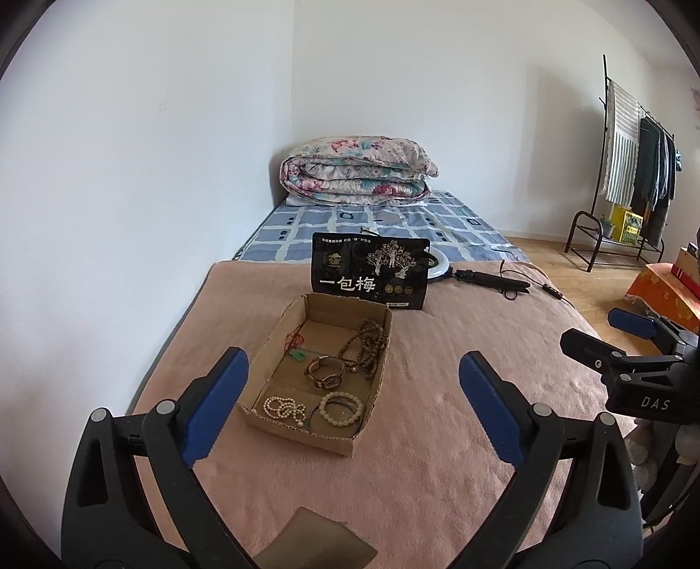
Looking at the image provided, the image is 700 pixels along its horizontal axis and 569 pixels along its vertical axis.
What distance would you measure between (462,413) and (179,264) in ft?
2.007

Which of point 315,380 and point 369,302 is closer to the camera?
point 315,380

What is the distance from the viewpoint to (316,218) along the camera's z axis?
109.5 centimetres

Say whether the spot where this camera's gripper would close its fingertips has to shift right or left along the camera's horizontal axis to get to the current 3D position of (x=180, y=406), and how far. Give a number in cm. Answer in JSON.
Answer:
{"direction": "left", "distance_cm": 5.6}

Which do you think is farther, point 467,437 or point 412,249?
point 412,249

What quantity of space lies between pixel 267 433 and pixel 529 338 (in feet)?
1.710

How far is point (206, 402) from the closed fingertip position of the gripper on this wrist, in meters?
0.074

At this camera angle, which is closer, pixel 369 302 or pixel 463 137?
pixel 369 302

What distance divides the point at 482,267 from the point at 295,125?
1.419 meters

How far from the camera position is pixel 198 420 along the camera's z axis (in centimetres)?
6.8

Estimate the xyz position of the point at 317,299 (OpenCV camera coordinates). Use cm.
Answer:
(-6.2, 4.4, 49.9)

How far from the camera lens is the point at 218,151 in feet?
2.072

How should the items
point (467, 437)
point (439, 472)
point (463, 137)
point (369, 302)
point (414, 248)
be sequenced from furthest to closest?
point (463, 137)
point (414, 248)
point (369, 302)
point (467, 437)
point (439, 472)

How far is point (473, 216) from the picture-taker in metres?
1.226

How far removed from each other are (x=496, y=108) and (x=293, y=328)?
1901mm

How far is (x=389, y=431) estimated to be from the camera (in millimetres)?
321

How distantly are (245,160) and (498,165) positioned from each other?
166.1cm

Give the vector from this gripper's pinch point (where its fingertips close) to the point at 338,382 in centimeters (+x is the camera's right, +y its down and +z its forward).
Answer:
(-1.9, 12.4, 25.1)

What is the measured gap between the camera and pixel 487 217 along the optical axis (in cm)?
181.4

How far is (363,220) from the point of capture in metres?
1.077

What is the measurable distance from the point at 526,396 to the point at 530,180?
1922mm

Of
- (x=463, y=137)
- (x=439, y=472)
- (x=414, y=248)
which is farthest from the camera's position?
(x=463, y=137)

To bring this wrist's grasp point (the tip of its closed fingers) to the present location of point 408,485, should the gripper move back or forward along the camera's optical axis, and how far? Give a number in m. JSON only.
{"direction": "forward", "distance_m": 0.120}

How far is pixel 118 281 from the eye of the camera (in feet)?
1.038

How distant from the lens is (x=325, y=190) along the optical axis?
1212mm

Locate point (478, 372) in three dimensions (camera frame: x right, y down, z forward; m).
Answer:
(0.051, 0.039, 0.095)

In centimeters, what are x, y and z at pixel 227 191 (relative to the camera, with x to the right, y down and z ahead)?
(-37.7, -25.9, 73.2)
